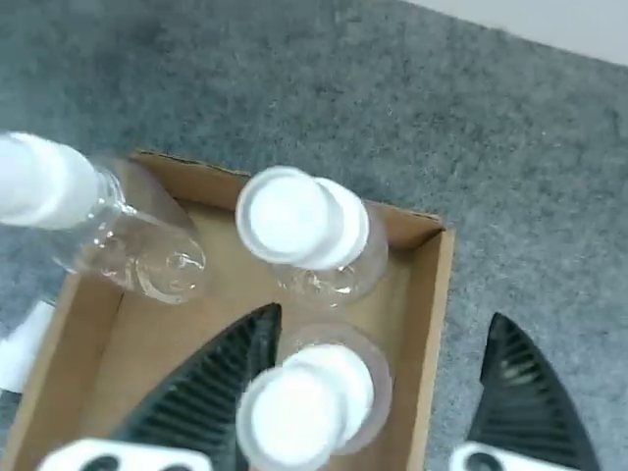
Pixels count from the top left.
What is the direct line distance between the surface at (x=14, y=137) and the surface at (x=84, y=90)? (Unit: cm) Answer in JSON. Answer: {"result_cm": 18.0}
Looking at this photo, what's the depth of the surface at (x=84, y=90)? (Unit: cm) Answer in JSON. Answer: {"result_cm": 25.1}
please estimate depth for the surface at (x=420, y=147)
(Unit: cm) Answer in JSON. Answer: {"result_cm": 24.6}
